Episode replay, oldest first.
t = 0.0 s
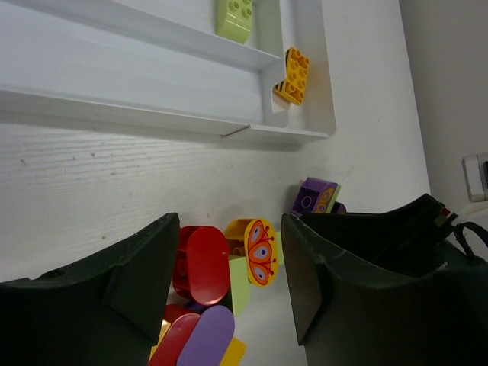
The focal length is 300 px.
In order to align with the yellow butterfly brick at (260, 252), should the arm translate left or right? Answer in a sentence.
With the gripper as reference, the yellow butterfly brick at (260, 252) sits to the right.

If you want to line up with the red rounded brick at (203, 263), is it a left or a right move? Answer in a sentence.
Aligning the TCP with the red rounded brick at (203, 263) requires a shift to the left.

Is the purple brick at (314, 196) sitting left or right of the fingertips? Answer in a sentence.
The lateral correction needed for the purple brick at (314, 196) is to the right.

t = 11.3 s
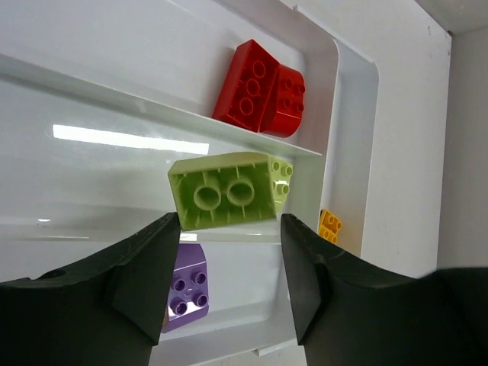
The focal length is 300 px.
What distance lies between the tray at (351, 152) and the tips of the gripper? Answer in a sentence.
The separation between the fingertips and the tray at (351, 152) measures 21.4 centimetres.

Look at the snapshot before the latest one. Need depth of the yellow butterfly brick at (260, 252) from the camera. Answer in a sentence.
The image puts the yellow butterfly brick at (260, 252) at a depth of 27.3 centimetres.

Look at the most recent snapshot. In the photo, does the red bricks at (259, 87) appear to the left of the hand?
No.

